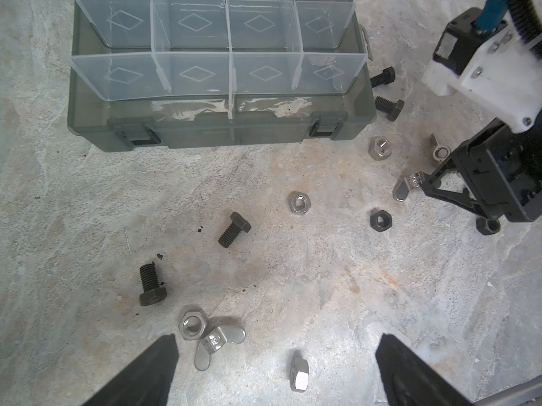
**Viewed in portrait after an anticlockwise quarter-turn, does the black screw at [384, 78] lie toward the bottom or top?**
Top.

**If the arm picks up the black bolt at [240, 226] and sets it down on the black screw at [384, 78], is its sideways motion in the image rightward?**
Yes.

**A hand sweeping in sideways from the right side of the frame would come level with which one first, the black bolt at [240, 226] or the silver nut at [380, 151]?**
The silver nut.

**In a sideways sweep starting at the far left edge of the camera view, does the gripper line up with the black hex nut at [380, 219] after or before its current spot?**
After.

